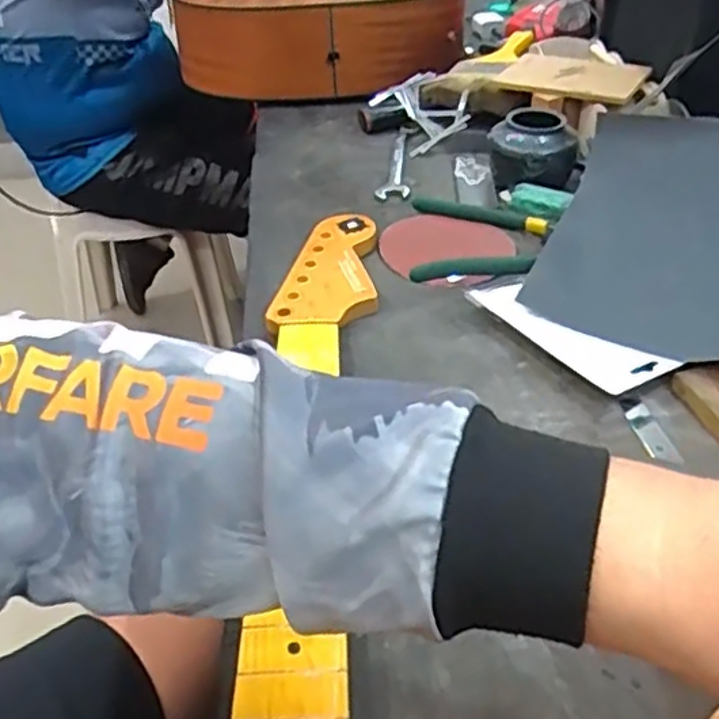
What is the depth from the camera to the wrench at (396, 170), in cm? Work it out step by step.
Opposite edges: (407, 129), (379, 202)
True span across the view ≈ 8.4 cm
Span in pixels = sqrt((407 - 379)^2 + (202 - 129)^2) = 78 px
Focal length ≈ 770 px
Distance from the camera = focal length * true span / span in pixels = 770 * 8.4 / 78 = 82.9 cm
